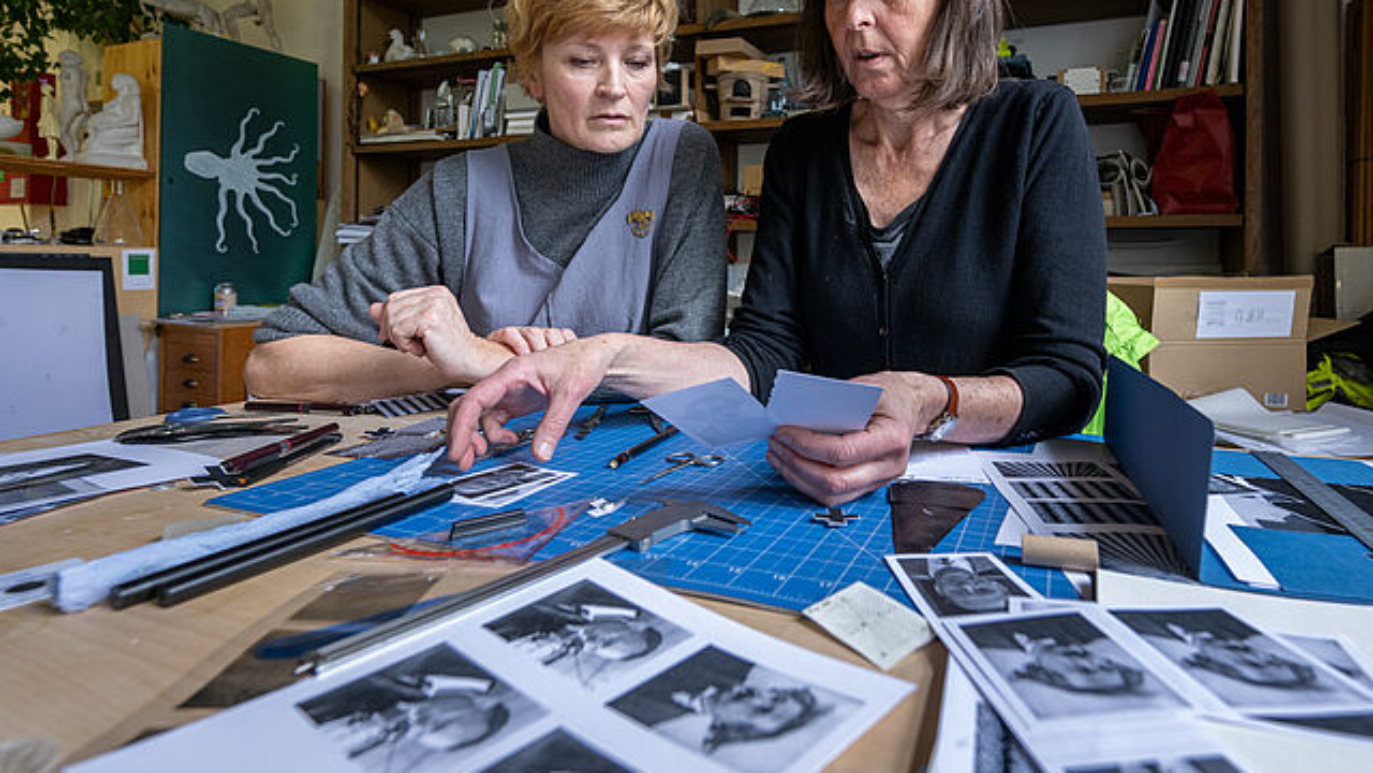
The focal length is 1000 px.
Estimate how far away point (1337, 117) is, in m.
2.21
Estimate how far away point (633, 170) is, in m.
1.35
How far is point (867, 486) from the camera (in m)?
0.74
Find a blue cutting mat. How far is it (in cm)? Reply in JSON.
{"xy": [687, 559], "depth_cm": 62.9}
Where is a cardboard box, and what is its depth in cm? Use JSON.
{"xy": [1223, 333], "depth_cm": 179.1}
